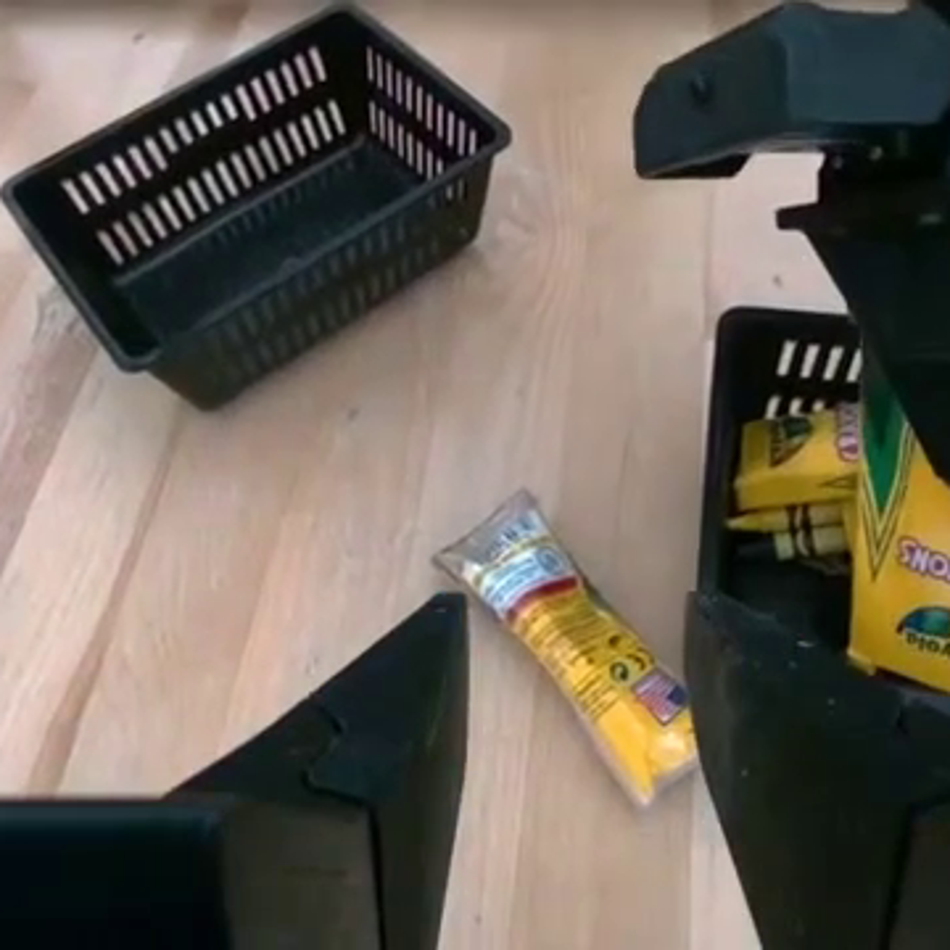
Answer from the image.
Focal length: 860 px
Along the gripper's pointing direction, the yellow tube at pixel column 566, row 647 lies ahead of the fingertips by 11.1 centimeters.
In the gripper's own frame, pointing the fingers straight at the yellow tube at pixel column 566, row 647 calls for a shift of 0.9 centimeters to the right and 7.1 centimeters down.
